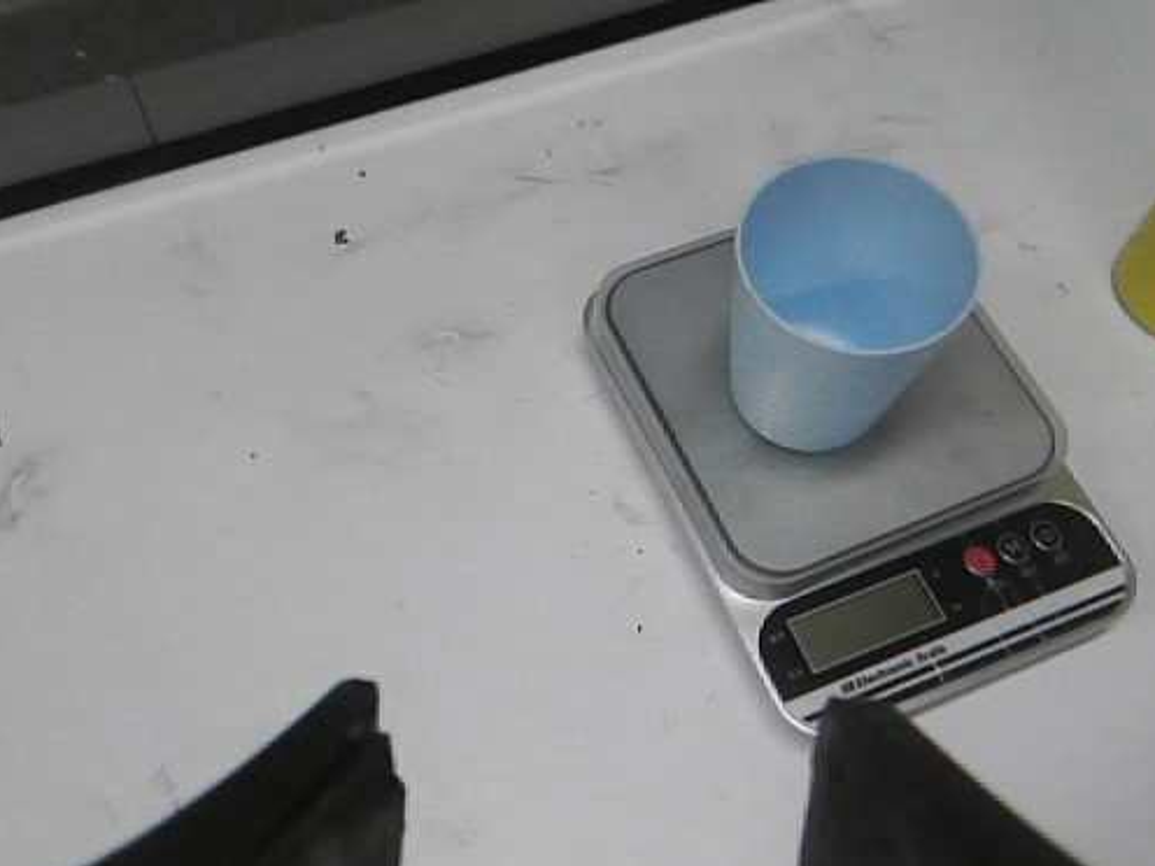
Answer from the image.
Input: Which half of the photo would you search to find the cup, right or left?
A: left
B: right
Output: B: right
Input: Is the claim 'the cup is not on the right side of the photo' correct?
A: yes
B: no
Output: B: no
